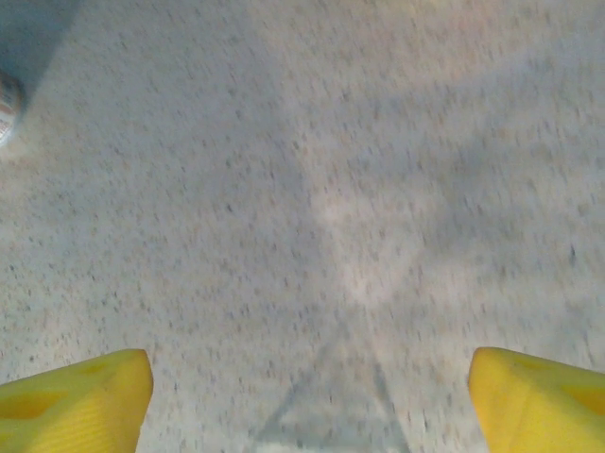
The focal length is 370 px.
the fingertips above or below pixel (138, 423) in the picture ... Above.
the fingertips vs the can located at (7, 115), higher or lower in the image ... Lower.
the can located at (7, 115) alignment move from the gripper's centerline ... 25.4 cm to the left, then 2.2 cm up.
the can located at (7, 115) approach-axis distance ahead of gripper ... 25.2 cm.
